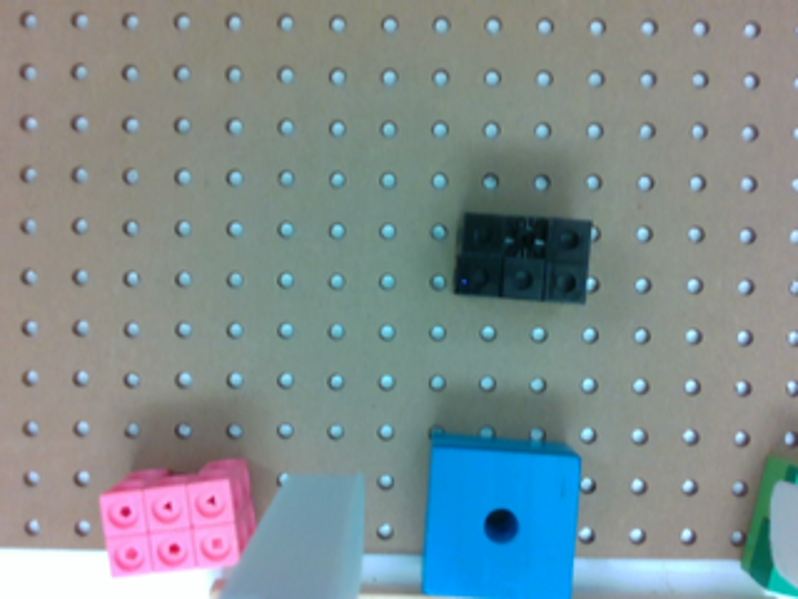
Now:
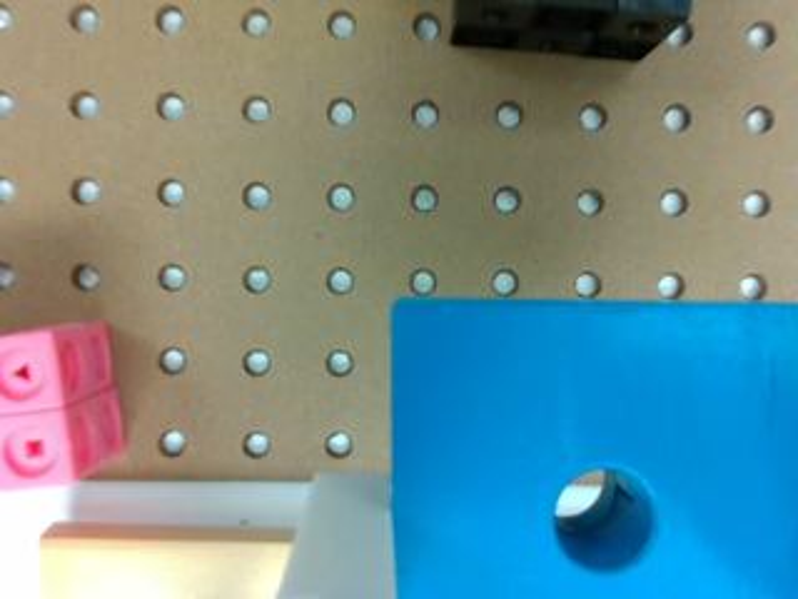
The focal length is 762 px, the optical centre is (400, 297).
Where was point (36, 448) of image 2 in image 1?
[217, 543]
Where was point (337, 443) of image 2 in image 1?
[384, 529]
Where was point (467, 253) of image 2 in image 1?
[463, 416]
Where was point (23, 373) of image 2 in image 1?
[212, 500]
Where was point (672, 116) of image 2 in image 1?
[587, 333]
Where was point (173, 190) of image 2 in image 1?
[286, 378]
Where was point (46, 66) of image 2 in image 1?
[212, 307]
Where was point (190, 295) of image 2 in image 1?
[296, 441]
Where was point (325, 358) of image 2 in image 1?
[376, 479]
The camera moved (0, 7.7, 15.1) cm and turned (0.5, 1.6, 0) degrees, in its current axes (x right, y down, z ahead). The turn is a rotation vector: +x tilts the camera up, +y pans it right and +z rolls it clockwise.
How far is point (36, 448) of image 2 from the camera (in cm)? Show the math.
Match in image 1: (217, 543)
Lens distortion: small
With the camera's turn undone = (217, 543) rotated by (-0.5, -1.6, 0) degrees = (194, 552)
Parallax in x = 194 − 36 = 158 px
Pixels from centre = 194 − 400 = -206 px
Depth = (focal length × move right − pixels from centre × move ahead) ÷ parallax = (762 × 0 − (-206) × 15.1) ÷ 158 = (0 − (-3110.6)) ÷ 158 = 3110.6 ÷ 158 = 19.7 cm
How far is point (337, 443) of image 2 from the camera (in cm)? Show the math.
Match in image 1: (384, 529)
Lens distortion: small
With the camera's turn undone = (384, 529) rotated by (-0.5, -1.6, 0) degrees = (363, 537)
Parallax in y = 537 − 443 = 94 px
Pixels from centre = 537 − 297 = 240 px
Depth = (focal length × move down − pixels from centre × move ahead) ÷ parallax = (762 × 7.7 − 240 × 15.1) ÷ 94 = (5867.4 − 3624) ÷ 94 = 2243.4 ÷ 94 = 23.9 cm
